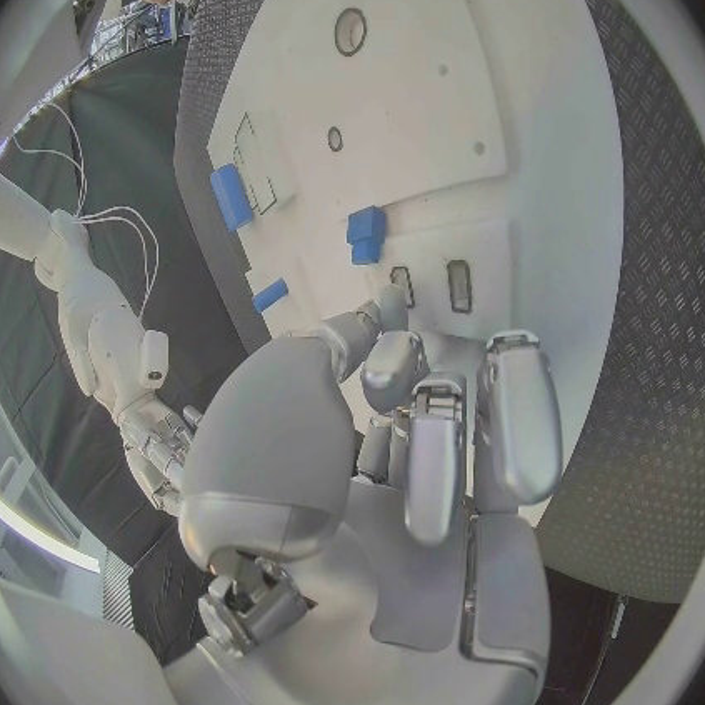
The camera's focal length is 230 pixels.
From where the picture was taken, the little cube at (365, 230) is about 124 millimetres away.
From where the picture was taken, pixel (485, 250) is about 89 millimetres away.
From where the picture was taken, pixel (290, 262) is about 218 millimetres away.
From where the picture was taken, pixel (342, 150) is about 115 millimetres away.
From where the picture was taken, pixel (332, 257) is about 175 millimetres away.
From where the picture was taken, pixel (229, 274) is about 433 millimetres away.
